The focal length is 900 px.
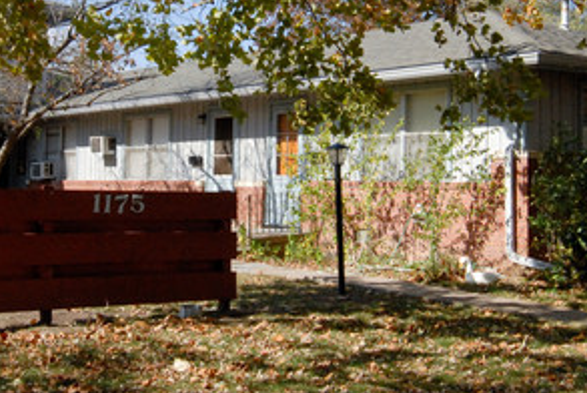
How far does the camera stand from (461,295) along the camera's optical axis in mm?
11849

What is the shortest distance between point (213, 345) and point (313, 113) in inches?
93.1

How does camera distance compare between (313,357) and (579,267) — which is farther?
(579,267)

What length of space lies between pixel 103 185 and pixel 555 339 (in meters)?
15.2

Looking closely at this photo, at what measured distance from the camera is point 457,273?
1371 centimetres

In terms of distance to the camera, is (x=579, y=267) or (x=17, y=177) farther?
(x=17, y=177)

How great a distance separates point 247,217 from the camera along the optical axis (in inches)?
710

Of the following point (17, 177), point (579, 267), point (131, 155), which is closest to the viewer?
point (579, 267)

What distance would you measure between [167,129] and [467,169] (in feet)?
28.5

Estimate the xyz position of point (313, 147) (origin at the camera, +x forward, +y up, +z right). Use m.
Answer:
(15.81, 0.86, 0.34)

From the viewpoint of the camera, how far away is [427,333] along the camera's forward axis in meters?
8.94

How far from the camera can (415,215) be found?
47.2 ft

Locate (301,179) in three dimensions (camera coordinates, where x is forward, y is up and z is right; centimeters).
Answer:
(1553, 30, 13)

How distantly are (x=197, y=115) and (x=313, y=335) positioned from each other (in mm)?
11616

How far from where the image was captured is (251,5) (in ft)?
25.1

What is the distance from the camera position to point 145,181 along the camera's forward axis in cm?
2081

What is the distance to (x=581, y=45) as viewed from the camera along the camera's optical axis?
8543mm

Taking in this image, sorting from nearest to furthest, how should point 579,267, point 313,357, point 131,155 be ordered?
point 313,357 → point 579,267 → point 131,155

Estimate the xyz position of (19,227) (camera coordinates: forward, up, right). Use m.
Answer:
(8.46, -0.29, -2.61)

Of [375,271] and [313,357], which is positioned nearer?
[313,357]

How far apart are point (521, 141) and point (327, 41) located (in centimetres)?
574

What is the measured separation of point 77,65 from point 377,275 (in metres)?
5.88

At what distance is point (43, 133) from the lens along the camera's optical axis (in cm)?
2506
